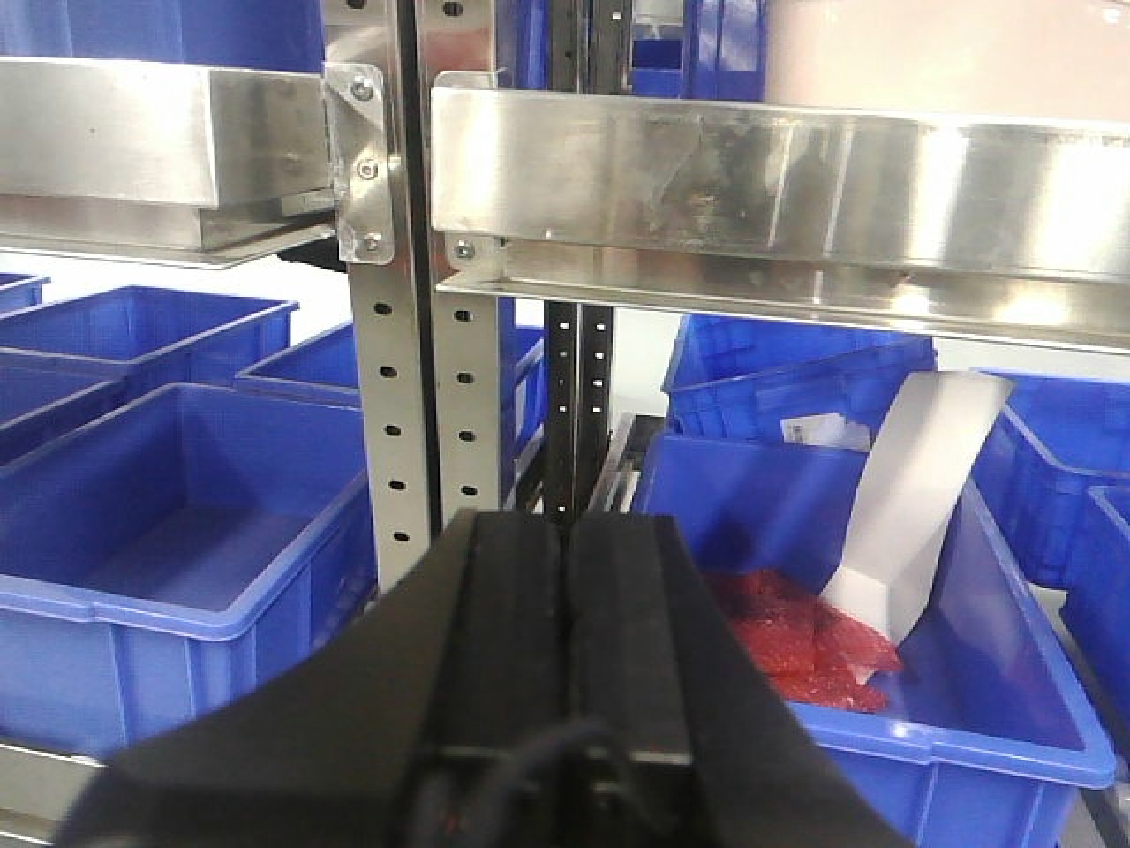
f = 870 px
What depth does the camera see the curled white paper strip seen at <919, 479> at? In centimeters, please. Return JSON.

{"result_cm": 88.8}

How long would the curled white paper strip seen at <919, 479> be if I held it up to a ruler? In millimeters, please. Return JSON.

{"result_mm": 277}

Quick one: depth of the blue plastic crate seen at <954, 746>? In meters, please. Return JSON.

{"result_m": 0.588}

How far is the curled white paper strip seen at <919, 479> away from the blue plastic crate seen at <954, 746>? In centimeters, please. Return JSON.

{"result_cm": 35.0}

